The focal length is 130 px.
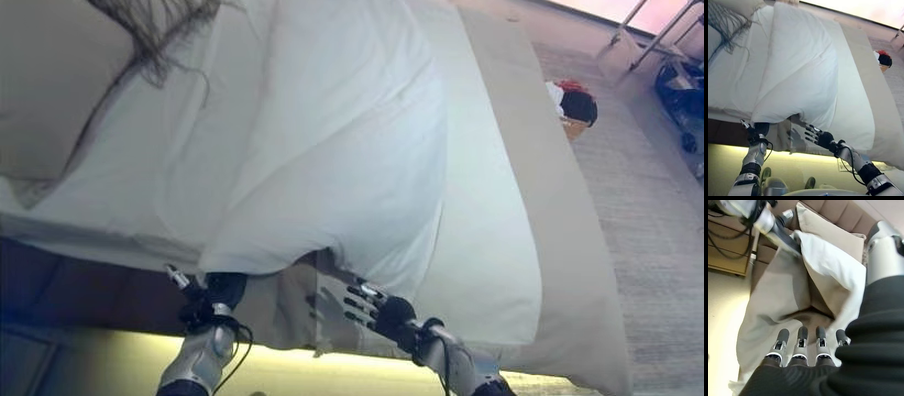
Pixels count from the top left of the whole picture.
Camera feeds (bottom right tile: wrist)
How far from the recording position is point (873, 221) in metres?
1.27

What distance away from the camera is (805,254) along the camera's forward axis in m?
0.29

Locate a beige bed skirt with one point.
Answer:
(775,298)

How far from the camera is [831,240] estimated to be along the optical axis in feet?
3.14

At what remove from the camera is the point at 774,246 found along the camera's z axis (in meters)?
1.05
